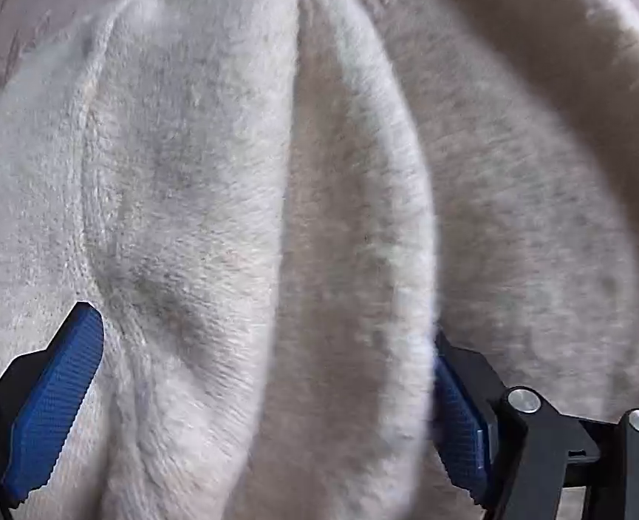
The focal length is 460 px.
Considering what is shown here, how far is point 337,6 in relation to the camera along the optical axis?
139mm

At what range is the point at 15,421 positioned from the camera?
2.66 inches

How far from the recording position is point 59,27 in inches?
11.53

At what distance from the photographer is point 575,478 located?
0.230 ft
